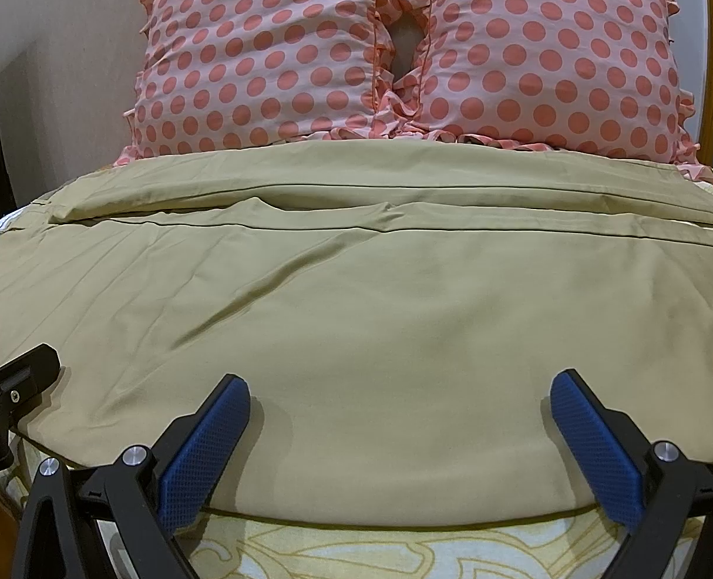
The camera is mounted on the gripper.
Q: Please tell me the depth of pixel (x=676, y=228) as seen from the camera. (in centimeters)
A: 20.3
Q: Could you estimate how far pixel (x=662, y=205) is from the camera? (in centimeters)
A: 22.7
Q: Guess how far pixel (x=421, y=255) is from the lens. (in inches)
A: 7.7
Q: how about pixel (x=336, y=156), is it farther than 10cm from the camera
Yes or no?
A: yes
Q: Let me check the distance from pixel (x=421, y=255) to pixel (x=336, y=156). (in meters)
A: 0.161
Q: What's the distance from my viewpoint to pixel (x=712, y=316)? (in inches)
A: 4.6
